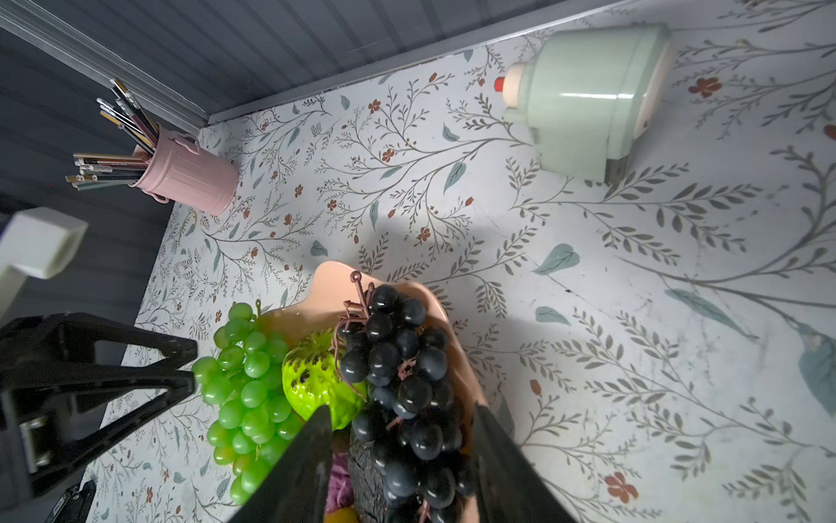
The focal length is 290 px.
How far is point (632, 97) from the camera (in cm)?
14.4
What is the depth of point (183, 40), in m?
0.46
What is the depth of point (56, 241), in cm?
16.2
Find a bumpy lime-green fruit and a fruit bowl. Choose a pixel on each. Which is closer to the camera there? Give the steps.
Bumpy lime-green fruit: pixel (311, 384), depth ≈ 20.6 cm
Fruit bowl: pixel (309, 317), depth ≈ 26.7 cm
Comparison: 20.6 < 26.7
Closer: bumpy lime-green fruit
